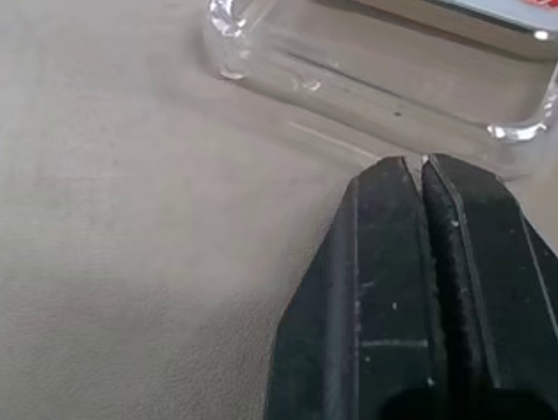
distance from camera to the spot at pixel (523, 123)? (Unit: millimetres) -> 109 mm
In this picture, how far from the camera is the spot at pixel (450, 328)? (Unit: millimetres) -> 64 mm
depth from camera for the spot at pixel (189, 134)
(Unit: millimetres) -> 112 mm
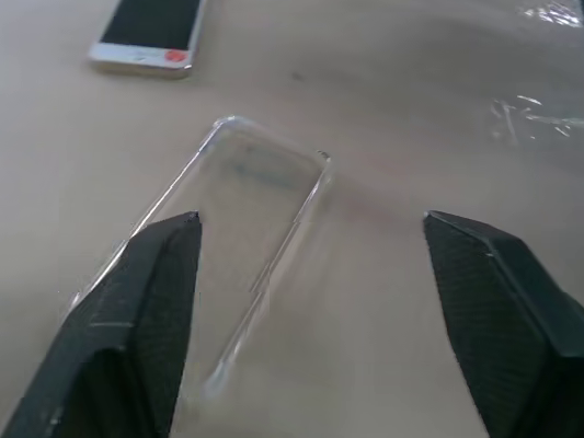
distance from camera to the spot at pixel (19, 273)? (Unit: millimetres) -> 146 mm
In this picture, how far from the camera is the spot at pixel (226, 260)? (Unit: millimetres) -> 164 mm
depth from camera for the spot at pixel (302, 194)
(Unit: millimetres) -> 189 mm
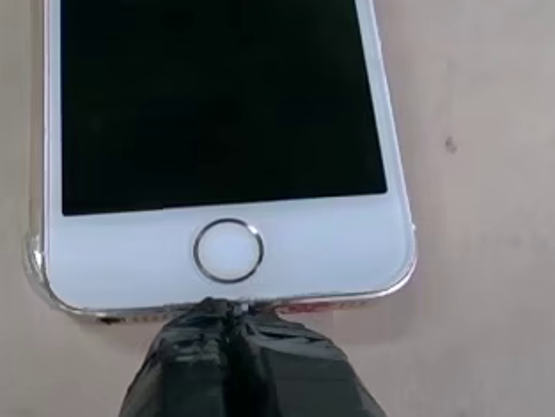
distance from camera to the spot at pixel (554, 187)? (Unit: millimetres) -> 133 mm
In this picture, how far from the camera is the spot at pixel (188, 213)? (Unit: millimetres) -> 116 mm
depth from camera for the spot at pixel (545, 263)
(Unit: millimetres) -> 128 mm
